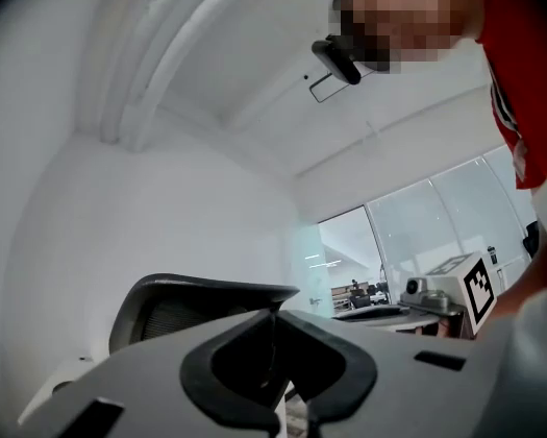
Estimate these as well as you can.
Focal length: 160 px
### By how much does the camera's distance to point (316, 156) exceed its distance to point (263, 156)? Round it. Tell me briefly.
0.4m, approximately.

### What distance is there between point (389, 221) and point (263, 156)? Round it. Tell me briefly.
Somewhere around 2.4m.

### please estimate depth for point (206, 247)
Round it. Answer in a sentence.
It's roughly 1.3m from the lens.

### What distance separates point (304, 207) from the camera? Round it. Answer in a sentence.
The depth is 2.9m.

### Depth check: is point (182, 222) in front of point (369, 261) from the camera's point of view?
Yes

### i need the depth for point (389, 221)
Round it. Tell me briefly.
Roughly 2.3m.

